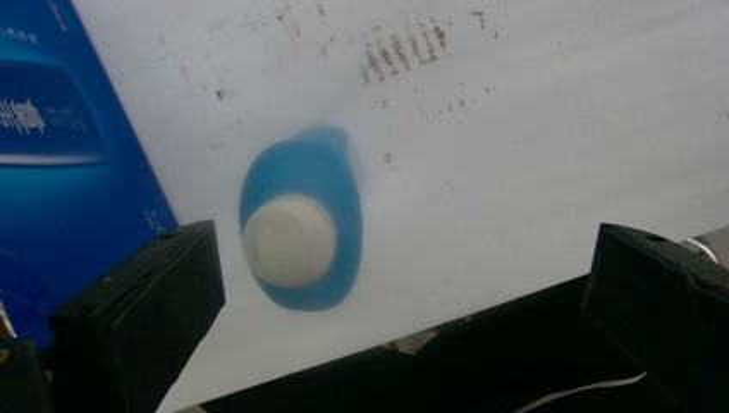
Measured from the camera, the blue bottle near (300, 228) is 0.13 metres away.
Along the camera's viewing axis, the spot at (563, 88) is 0.30 metres out.
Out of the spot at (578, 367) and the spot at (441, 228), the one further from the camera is the spot at (578, 367).
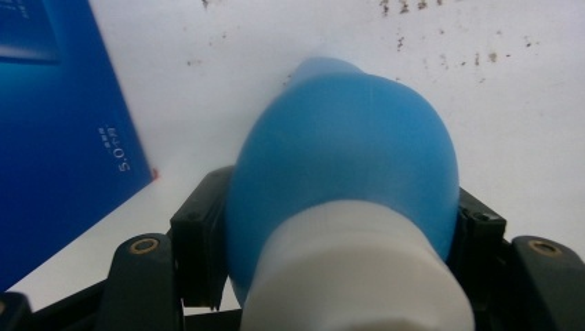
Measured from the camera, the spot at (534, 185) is 0.23 metres away.
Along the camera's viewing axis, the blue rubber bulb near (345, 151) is 0.07 metres out.
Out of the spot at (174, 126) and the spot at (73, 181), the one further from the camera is the spot at (174, 126).
